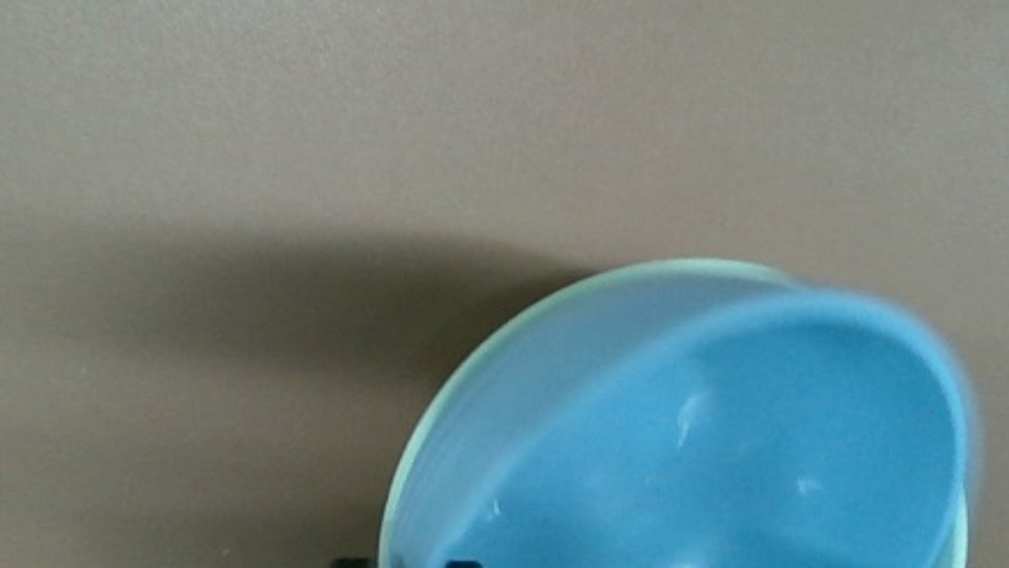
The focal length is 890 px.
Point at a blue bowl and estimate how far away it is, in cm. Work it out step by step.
Pixel: (699, 470)
Endpoints: (384, 520), (966, 520)
Apparent span = 966 − 384 = 582 px
Real span ≈ 11.8 cm
Depth = focal length × real span / apparent span = 890 × 11.8 / 582 = 18.0 cm
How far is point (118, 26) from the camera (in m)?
0.212
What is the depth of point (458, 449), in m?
0.171
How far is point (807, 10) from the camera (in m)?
0.235
